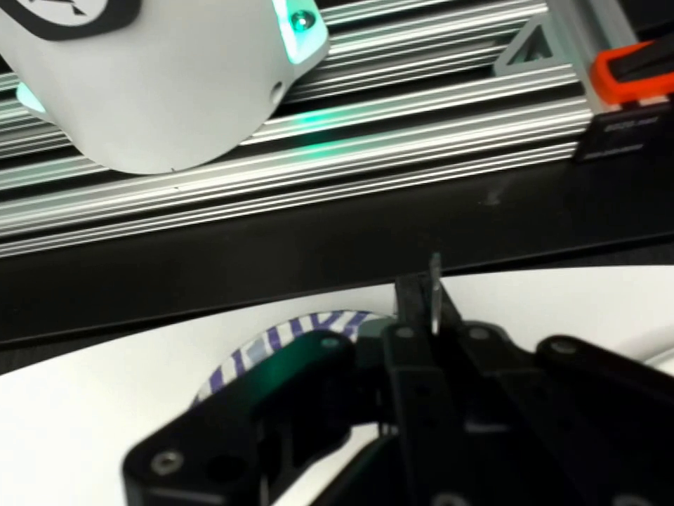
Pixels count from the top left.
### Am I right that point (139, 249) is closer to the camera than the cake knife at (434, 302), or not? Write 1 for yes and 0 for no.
0

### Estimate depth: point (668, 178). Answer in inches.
Somewhere near 11.2 inches.

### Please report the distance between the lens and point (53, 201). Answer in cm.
That's 27.5 centimeters.

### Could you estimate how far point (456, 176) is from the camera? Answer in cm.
It's roughly 29.5 centimeters from the lens.

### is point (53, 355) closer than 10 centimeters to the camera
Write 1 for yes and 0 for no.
0

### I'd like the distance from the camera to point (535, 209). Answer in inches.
11.2 inches.

